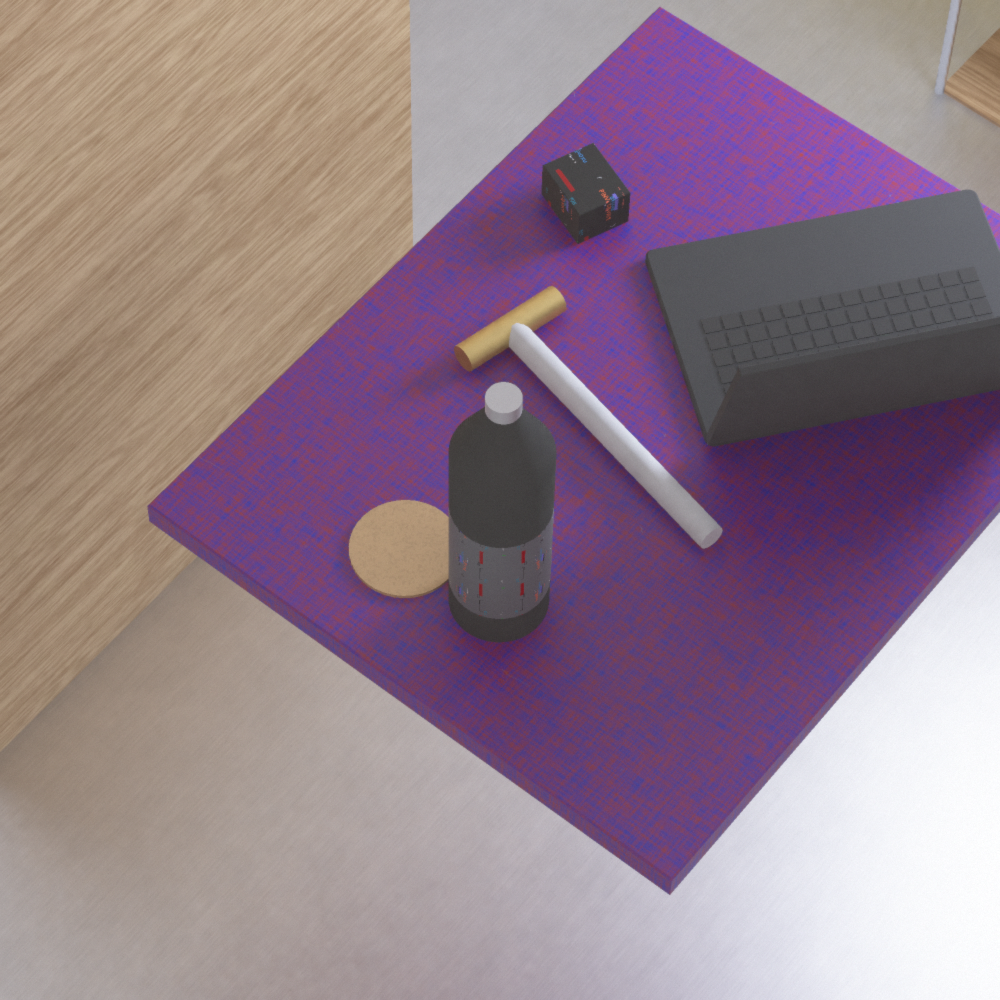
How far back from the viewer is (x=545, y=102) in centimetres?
438.7

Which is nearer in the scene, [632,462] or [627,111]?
[632,462]

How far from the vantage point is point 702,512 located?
298.9cm

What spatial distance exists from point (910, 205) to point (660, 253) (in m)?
0.243

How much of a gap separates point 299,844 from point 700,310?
97.7cm

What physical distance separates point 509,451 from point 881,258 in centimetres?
58.1

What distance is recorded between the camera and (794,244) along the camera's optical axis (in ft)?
10.377

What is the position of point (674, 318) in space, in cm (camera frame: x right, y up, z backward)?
(16.0, 16.6, -311.6)

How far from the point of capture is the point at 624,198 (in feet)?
10.348

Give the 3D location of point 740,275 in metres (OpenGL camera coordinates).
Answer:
(0.222, 0.207, -3.143)

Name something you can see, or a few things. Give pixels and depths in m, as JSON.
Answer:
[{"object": "hammer", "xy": [584, 405], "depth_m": 3.047}, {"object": "coaster", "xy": [401, 549], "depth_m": 2.987}]

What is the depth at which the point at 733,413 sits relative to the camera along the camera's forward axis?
9.721 ft

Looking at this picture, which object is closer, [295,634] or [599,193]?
[599,193]

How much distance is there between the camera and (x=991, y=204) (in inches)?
169.59

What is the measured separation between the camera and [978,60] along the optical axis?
4427mm

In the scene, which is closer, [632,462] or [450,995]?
[632,462]

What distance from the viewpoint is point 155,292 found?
3.547 metres

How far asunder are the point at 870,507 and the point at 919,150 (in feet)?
4.663
